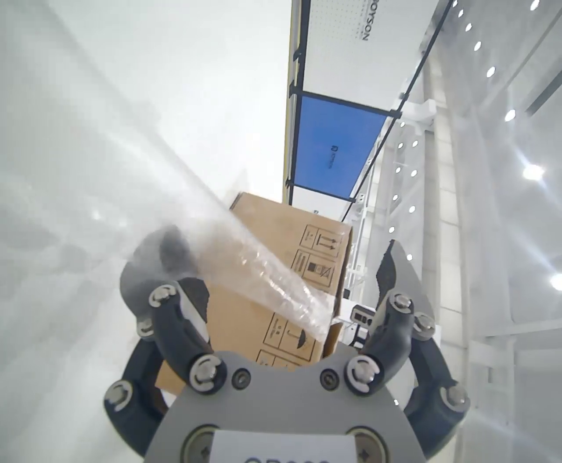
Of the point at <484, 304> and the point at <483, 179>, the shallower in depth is the point at <484, 304>.
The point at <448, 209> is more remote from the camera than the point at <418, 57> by 3.19m.
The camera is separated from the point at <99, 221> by 0.12m.
